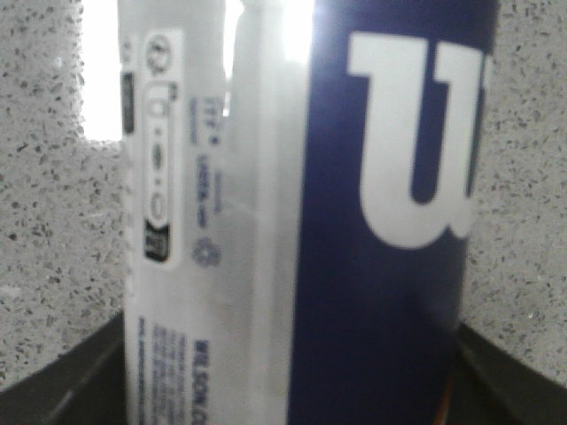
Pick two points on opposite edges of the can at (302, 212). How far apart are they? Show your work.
Real size ≈ 5.7 cm
Opposite edges: (128, 212), (469, 212)
Size in pixels = 469 - 128 = 341 px
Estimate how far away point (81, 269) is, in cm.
14.4
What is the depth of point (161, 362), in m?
0.071
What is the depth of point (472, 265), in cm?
16.6
